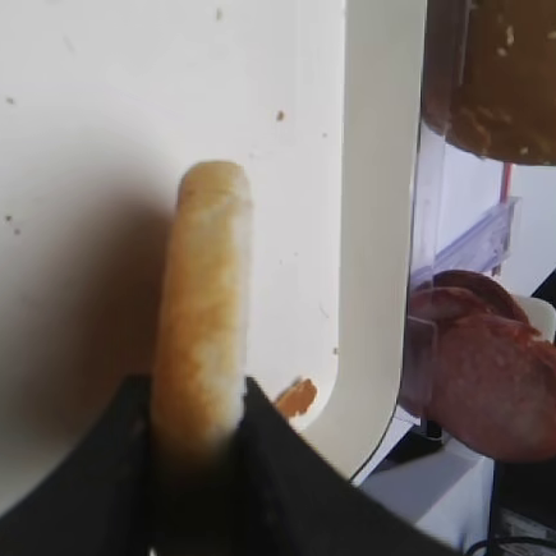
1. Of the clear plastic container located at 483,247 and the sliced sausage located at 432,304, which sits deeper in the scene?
The clear plastic container
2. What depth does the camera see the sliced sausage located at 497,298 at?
26.6 centimeters
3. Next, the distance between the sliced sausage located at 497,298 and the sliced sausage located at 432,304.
2.8 centimeters
